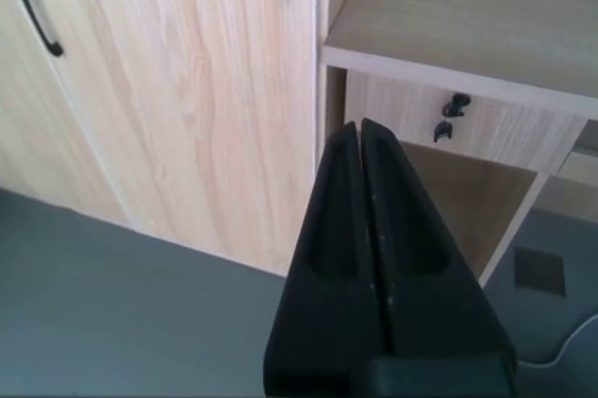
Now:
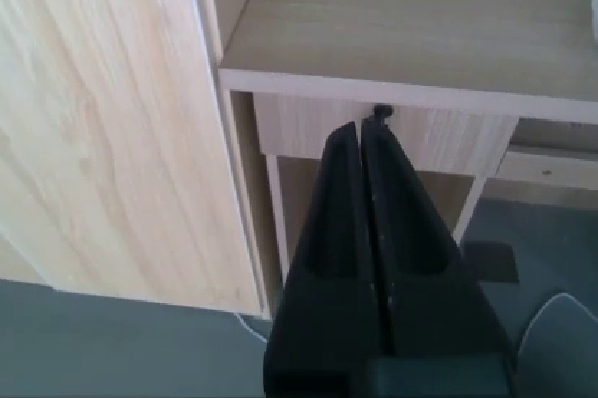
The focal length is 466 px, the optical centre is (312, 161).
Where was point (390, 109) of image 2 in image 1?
[467, 99]
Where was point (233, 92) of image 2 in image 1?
[329, 68]
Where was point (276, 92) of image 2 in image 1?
[368, 72]
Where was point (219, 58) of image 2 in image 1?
[324, 36]
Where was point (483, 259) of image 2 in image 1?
[531, 267]
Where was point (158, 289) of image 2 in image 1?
[226, 244]
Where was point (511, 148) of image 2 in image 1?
[576, 149]
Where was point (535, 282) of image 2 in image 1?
[582, 296]
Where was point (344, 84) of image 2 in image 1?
[430, 71]
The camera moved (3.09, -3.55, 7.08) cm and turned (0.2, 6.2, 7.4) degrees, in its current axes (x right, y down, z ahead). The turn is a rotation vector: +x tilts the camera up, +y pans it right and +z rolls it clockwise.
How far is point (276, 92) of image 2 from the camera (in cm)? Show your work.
Match in image 1: (368, 72)
Lens distortion: small
Corrected for the turn = (368, 72) rotated by (-0.2, -6.2, -7.4) degrees = (306, 71)
Parallax in x = 306 - 276 = 30 px
Pixels from centre = 306 - 312 = -6 px
Depth = (focal length * move right - pixels from centre * move ahead) / parallax = (466 * 3.09 - (-6) * 7.08) / 30 = (1439.94 - (-42.48)) / 30 = 1482.42 / 30 = 49.4 cm
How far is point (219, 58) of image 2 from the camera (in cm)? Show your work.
Match in image 1: (324, 36)
Lens distortion: small
Corrected for the turn = (324, 36) rotated by (-0.2, -6.2, -7.4) degrees = (257, 40)
Parallax in x = 257 - 219 = 38 px
Pixels from centre = 257 - 312 = -55 px
Depth = (focal length * move right - pixels from centre * move ahead) / parallax = (466 * 3.09 - (-55) * 7.08) / 38 = (1439.94 - (-389.4)) / 38 = 1829.34 / 38 = 48.1 cm
